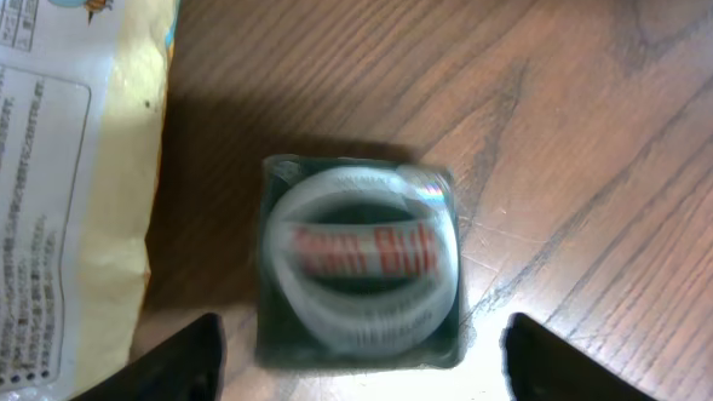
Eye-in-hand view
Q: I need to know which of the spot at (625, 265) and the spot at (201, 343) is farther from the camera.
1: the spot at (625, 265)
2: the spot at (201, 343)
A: 1
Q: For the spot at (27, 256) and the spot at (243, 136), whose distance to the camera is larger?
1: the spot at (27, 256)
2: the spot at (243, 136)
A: 2
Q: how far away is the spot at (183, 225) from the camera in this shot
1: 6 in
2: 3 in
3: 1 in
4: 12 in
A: 1
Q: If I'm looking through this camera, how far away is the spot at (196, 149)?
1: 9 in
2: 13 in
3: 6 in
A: 3
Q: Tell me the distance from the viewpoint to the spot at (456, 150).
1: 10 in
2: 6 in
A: 2
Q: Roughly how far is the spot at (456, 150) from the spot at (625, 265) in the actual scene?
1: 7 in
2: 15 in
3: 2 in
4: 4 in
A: 4
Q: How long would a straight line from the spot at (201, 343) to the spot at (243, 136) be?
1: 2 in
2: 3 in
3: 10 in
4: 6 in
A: 2
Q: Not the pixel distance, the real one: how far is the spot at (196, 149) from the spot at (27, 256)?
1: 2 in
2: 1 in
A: 1
